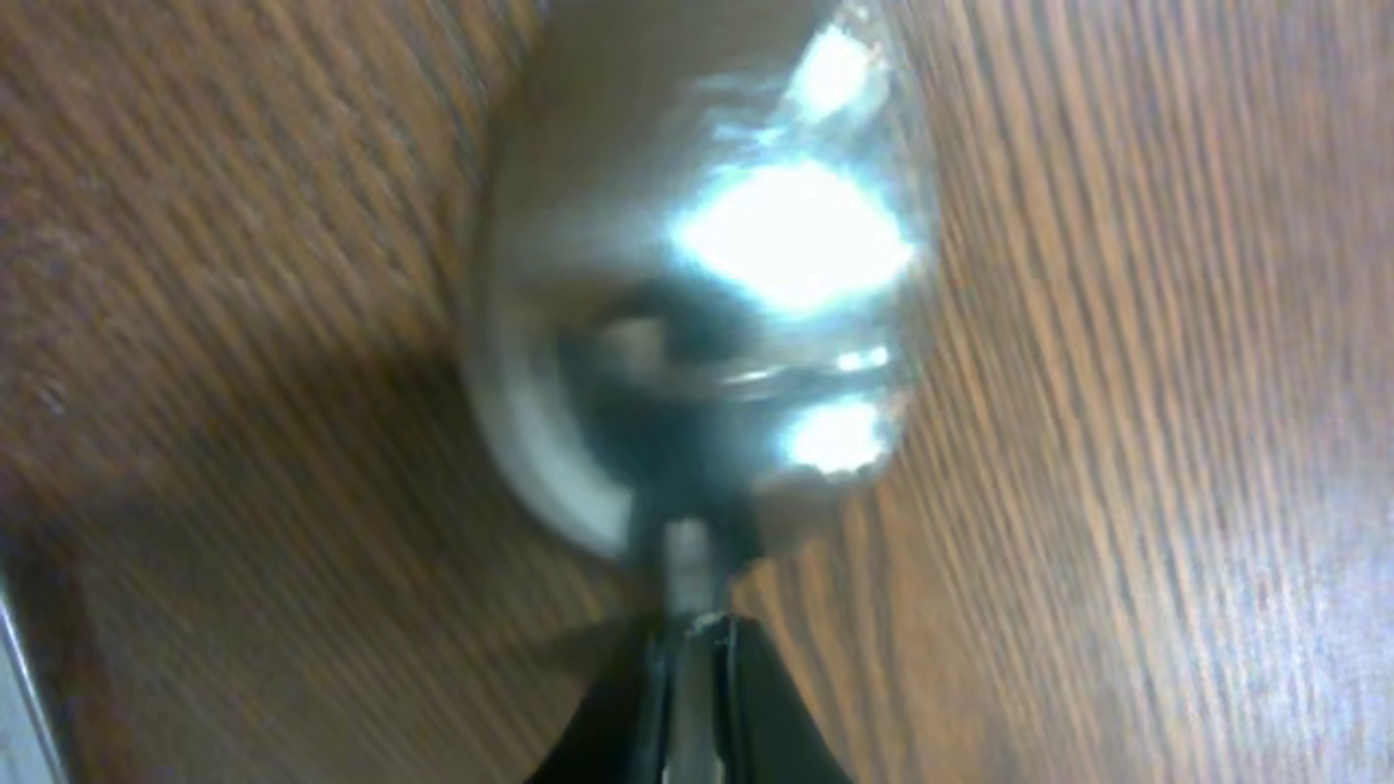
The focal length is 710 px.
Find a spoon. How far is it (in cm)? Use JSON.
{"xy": [704, 221], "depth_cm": 7.5}
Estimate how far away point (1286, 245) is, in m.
0.08
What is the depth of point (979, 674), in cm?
9.9
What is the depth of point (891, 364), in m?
0.08
